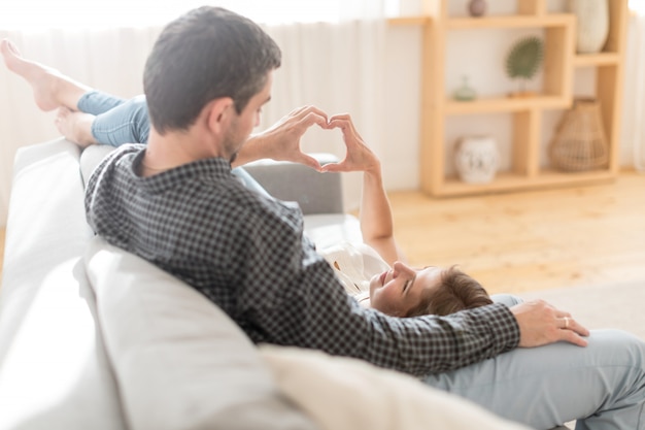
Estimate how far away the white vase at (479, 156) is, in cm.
414.1
